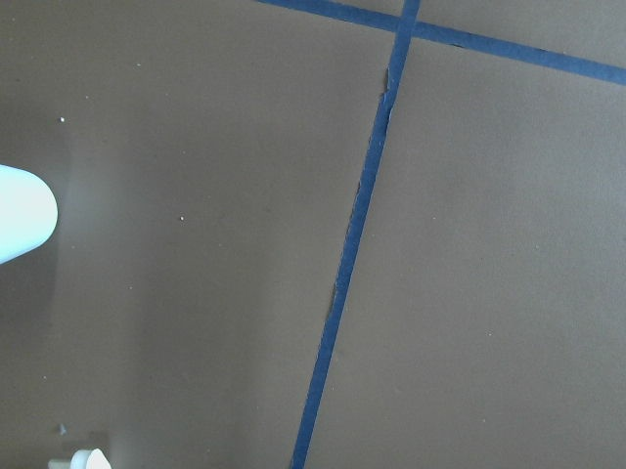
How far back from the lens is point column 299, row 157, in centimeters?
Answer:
30.7cm or so.
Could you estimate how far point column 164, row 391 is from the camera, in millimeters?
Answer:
330mm, roughly.
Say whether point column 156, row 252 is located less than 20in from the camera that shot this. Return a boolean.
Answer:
True
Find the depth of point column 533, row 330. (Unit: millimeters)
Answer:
Approximately 315mm.
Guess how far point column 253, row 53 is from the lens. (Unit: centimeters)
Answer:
Its depth is about 30.1cm.
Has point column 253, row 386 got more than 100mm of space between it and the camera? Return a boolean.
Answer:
True
